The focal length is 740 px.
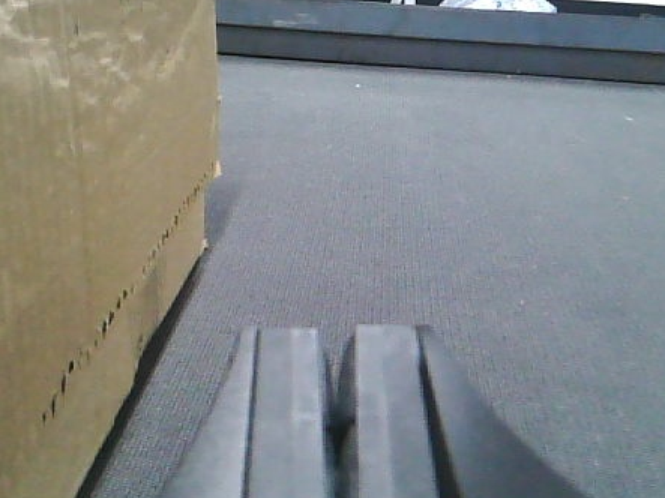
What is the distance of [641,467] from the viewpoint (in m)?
0.323

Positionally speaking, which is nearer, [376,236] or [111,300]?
[111,300]

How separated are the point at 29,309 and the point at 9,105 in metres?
0.057

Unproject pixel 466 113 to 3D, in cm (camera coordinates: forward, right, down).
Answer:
(80.9, 14.8, -15.0)

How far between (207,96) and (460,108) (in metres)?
0.437

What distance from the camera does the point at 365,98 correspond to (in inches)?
33.60

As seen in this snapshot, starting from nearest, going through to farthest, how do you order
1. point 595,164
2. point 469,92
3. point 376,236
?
point 376,236 < point 595,164 < point 469,92

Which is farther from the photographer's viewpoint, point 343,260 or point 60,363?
point 343,260

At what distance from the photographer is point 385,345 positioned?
4.10 inches

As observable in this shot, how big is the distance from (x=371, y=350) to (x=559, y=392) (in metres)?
0.289

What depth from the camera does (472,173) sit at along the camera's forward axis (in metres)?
0.638

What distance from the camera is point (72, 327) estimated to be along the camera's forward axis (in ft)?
0.799

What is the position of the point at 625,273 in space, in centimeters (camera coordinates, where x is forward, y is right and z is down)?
(48.3, 18.8, 1.6)

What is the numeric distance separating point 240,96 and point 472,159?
313 mm

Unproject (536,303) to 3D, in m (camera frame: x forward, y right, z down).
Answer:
(0.443, 0.120, 0.032)

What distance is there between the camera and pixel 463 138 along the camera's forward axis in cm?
72.2

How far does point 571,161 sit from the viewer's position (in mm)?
675

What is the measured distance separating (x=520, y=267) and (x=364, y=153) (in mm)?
236

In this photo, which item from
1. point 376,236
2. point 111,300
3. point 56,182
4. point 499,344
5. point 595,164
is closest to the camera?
point 56,182

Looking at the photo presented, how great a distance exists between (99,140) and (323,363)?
17.5cm

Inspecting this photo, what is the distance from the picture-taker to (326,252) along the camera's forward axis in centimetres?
49.4

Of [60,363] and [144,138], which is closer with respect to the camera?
[60,363]

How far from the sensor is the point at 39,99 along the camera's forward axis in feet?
0.652
